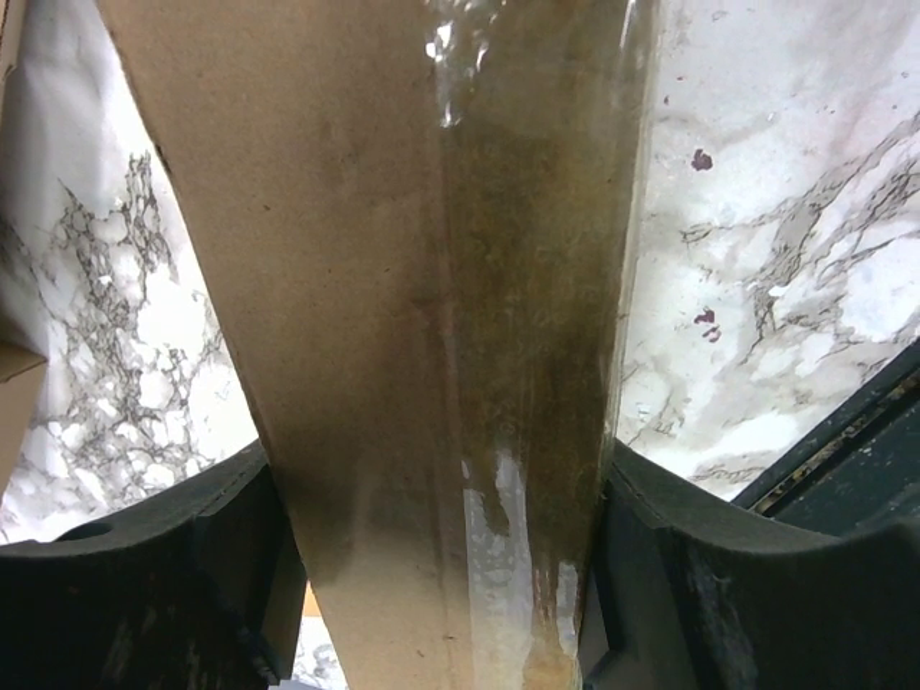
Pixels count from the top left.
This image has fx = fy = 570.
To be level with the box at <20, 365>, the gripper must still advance 5.4 inches.
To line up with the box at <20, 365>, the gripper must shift left.
